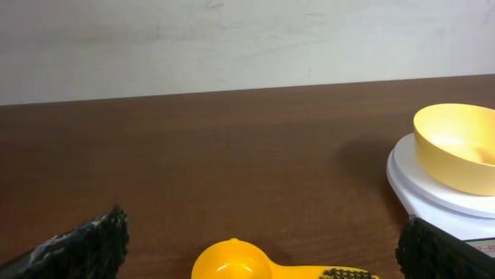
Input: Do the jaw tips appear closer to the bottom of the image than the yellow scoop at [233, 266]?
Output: no
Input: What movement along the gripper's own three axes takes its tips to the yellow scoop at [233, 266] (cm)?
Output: left: 3, then down: 14, then forward: 10
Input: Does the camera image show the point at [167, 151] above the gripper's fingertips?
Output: yes
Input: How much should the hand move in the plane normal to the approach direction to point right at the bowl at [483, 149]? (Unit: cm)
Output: right: 25, then down: 10
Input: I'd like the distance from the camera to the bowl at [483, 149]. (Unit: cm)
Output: 33
